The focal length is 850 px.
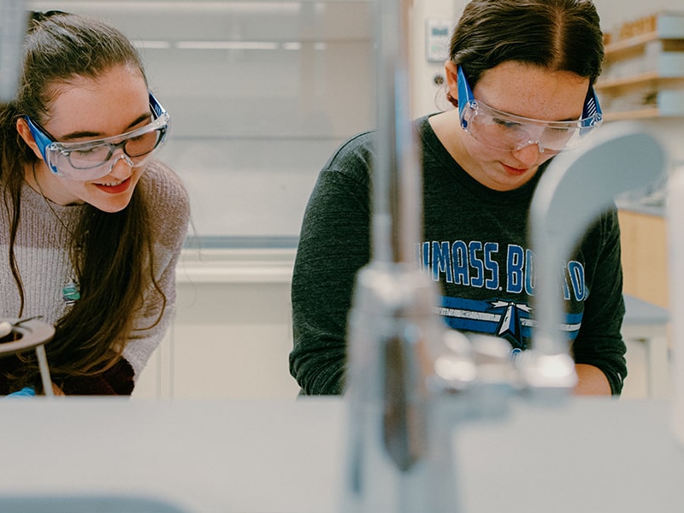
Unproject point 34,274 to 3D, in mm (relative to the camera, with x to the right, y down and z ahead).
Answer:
(-534, 31, 1435)

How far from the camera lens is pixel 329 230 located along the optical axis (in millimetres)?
1199

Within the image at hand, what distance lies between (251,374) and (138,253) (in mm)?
1453

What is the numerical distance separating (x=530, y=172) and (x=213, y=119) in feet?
6.27

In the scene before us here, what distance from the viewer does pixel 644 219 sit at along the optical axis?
2.01 metres

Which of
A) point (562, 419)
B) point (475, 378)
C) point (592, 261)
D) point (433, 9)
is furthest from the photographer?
point (433, 9)

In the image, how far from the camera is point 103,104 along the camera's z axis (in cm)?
132

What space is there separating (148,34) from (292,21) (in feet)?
1.73

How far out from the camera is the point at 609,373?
1299 mm

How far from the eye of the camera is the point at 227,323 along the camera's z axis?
9.40 ft

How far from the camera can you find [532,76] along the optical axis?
122 centimetres

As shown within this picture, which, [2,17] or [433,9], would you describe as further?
[433,9]

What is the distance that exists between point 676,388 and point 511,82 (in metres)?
0.68

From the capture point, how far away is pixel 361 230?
1190mm

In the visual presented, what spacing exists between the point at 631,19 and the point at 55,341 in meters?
2.27

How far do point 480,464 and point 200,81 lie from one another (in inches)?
101

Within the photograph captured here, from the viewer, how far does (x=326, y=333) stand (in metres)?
1.18

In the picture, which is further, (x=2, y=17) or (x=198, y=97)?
(x=198, y=97)

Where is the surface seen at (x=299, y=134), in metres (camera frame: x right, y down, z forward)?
(-0.16, -0.45, 3.12)

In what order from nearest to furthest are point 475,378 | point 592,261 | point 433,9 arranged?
point 475,378 → point 592,261 → point 433,9

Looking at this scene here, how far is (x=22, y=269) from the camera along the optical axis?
4.69 feet

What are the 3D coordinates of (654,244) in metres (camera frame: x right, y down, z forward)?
(0.64, -0.03, 1.84)

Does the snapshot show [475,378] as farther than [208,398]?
No
